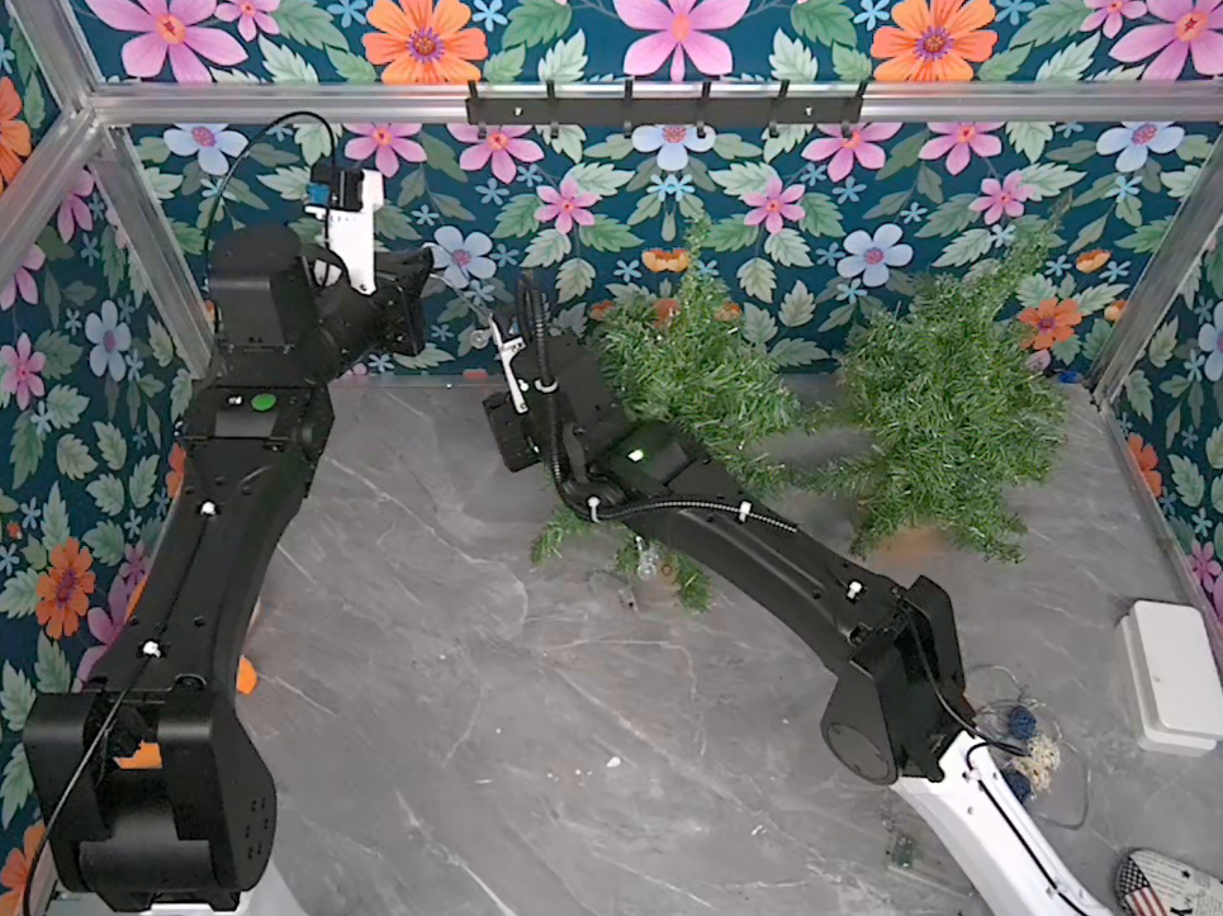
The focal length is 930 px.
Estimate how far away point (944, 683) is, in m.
0.647
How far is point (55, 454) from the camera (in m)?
0.943
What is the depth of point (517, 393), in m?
0.709
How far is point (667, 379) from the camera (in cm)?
80.0
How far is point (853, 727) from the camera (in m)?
0.619
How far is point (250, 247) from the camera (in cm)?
61.4
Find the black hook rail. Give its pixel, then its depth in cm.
(484, 112), 93.3 cm
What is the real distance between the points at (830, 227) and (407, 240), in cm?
49.9
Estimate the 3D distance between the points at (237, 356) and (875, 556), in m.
0.633
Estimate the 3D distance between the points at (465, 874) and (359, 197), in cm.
59.4
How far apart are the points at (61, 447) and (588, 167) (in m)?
0.627
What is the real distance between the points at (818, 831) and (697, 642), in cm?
22.2
